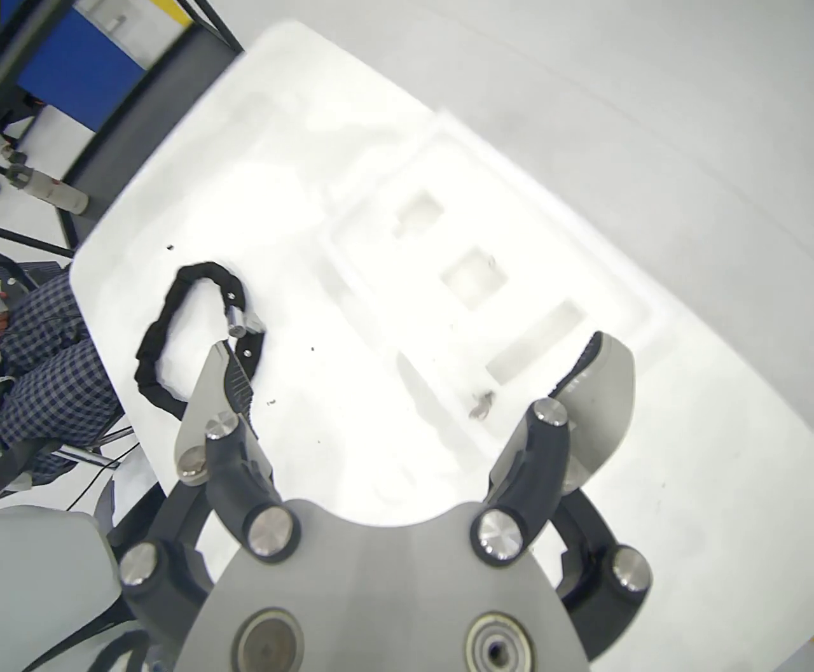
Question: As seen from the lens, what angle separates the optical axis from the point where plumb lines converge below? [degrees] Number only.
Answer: 15

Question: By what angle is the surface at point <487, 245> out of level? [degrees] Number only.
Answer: 4

